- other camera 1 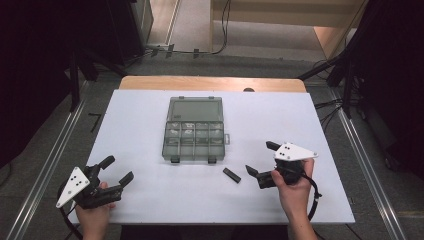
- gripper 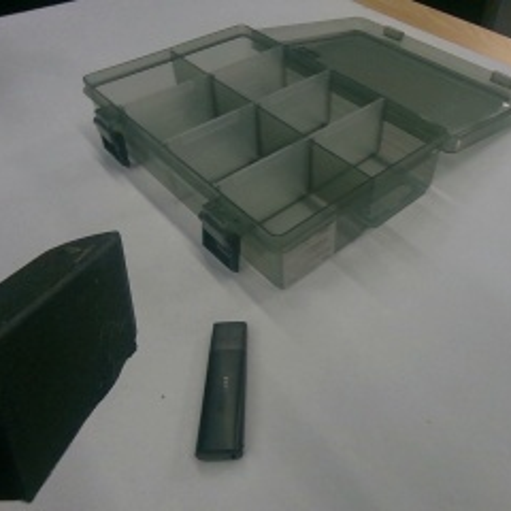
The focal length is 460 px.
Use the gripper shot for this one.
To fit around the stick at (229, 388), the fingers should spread 0.7 inches.
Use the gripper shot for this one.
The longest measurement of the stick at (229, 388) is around 2.3 inches.
